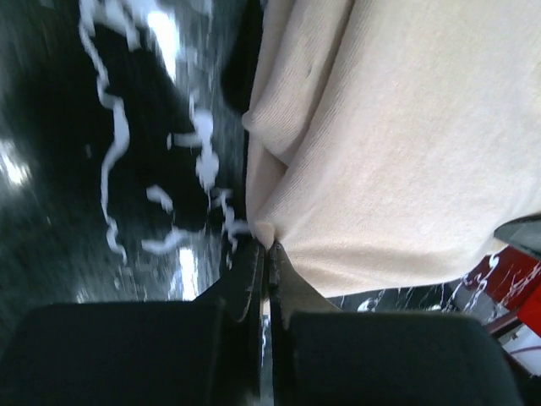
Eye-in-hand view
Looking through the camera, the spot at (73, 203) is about 104 mm away.
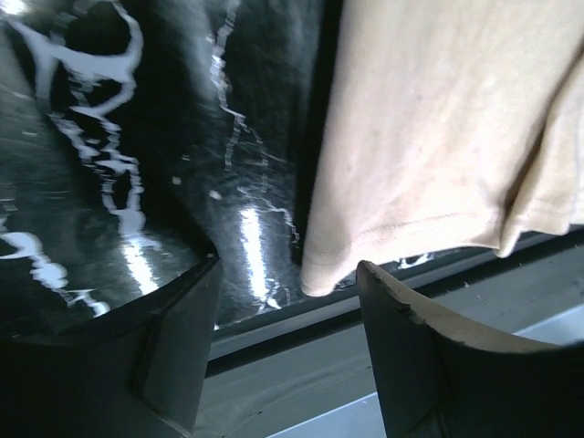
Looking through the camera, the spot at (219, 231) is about 140 mm away.
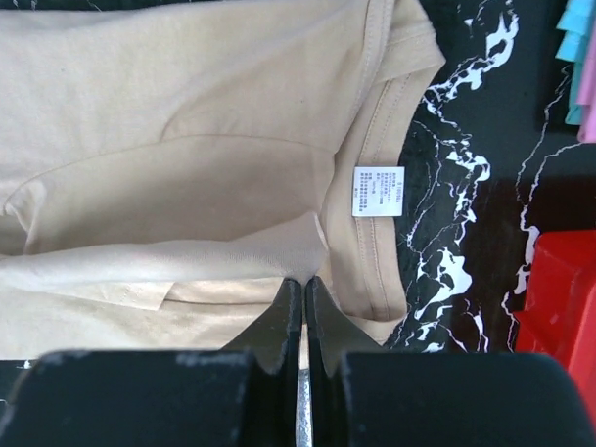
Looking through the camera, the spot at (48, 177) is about 239 mm away.
